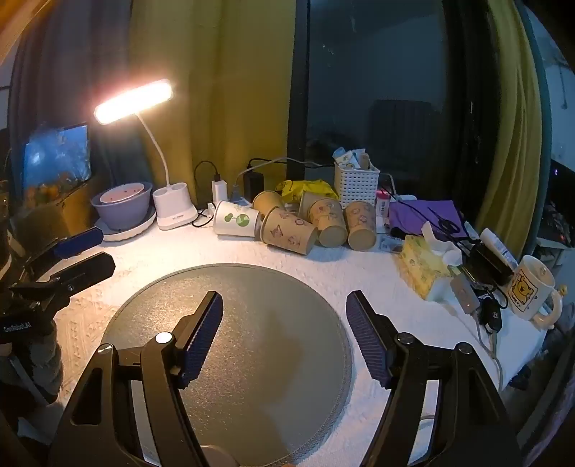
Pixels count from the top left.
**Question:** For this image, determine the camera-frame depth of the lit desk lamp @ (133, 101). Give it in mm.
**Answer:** Maybe 262mm.

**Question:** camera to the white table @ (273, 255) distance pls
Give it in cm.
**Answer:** Looks like 39.2cm.

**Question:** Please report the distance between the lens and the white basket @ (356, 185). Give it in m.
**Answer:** Depth: 0.502m.

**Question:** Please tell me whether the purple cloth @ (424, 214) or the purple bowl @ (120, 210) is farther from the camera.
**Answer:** The purple cloth is deeper.

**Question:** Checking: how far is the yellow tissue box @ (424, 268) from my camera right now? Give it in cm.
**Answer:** Looks like 29.1cm.

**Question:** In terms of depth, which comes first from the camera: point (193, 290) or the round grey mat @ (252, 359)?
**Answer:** The round grey mat @ (252, 359), by the look of it.

